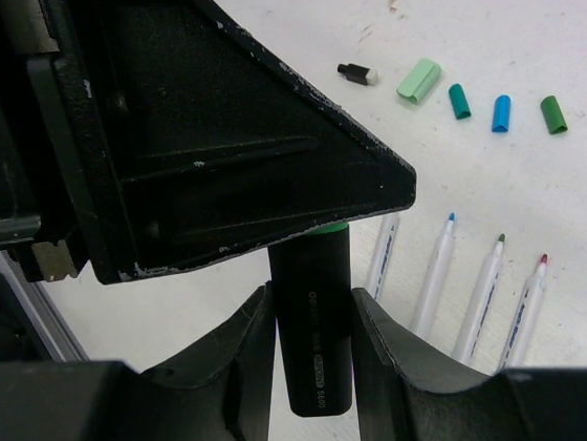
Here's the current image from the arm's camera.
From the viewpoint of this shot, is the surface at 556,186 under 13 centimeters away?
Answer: no
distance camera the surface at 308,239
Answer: around 12.6 centimeters
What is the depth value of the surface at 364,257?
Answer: around 33.8 centimeters
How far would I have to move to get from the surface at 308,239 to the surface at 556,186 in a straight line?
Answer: around 27.1 centimeters
